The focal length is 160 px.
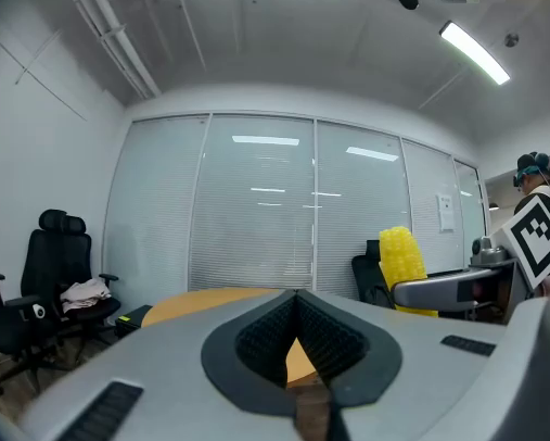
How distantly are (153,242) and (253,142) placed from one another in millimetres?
1342

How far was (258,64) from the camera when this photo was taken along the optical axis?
5.437 feet

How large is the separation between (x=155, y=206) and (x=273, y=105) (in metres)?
1.599

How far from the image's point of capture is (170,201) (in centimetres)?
143.3

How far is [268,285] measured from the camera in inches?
52.89

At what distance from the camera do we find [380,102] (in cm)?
161.7

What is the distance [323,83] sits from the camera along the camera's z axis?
5.345 ft

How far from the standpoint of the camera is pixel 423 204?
4.732 ft

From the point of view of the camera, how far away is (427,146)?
5.041ft

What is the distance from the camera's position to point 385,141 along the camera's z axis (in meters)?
1.530

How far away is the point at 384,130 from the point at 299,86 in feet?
3.840

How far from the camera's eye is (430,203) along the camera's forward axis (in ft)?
4.746

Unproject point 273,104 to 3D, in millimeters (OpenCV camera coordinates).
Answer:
(-40, -1273, 1572)

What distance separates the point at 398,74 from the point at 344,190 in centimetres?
250.7

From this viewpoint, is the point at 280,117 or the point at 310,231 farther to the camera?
the point at 280,117

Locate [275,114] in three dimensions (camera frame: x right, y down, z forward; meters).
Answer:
(-0.022, -1.106, 1.526)

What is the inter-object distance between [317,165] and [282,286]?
3.739 ft

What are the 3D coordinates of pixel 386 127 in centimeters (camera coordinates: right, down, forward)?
(136.9, -116.0, 157.1)

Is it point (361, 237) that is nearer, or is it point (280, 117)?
point (361, 237)

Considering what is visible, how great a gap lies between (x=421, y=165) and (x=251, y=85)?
2339 mm
